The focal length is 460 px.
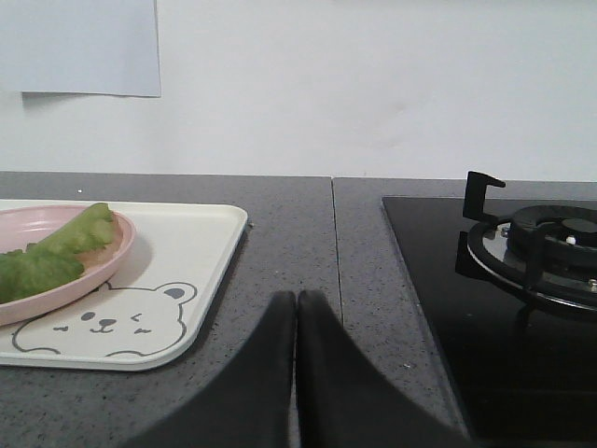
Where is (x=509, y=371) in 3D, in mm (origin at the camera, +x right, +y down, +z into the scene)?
(127, 98, 279)

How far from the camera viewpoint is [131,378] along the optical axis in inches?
11.07

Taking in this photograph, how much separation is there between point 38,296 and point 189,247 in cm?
15.3

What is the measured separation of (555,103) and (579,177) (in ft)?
0.39

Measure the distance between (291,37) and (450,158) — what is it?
0.28 meters

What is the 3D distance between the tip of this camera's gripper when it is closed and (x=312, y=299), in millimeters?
9

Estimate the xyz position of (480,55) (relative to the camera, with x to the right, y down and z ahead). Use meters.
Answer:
(0.241, -0.201, 0.614)

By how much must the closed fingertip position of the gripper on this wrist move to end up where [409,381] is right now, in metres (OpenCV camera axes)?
(0.067, 0.074, 0.160)

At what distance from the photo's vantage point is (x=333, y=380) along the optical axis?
0.250 feet

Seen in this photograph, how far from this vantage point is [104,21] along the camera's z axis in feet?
2.02

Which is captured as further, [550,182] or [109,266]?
[550,182]

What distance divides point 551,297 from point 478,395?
133 millimetres

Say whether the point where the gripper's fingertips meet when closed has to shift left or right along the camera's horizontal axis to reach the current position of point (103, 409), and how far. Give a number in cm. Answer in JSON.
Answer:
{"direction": "left", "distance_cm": 10.8}

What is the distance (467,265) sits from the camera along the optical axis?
40.6 cm

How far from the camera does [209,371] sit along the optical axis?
286 mm

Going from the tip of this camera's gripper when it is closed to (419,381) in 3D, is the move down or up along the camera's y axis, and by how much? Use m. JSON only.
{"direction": "down", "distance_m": 0.074}

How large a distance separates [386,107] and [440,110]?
7.4 centimetres

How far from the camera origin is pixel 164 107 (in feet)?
2.15

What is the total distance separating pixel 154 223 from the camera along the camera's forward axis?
0.50 m

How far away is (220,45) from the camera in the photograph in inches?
24.62

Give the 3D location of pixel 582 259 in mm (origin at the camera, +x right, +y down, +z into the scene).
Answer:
(220, 40, 360)

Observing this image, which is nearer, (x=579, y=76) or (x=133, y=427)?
(x=133, y=427)

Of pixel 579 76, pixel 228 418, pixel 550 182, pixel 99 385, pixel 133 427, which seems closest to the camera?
pixel 228 418

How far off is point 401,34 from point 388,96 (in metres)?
0.08

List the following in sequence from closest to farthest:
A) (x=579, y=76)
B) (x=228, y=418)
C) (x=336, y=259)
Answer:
1. (x=228, y=418)
2. (x=336, y=259)
3. (x=579, y=76)

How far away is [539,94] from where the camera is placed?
628mm
